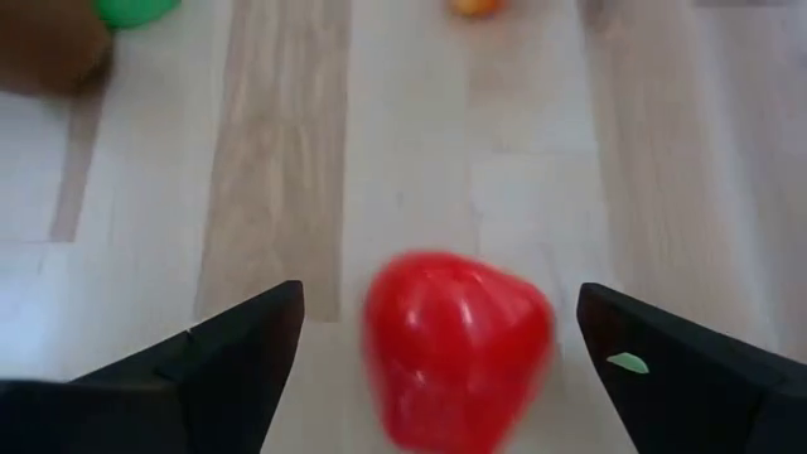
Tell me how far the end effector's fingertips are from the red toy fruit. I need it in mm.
13 millimeters.

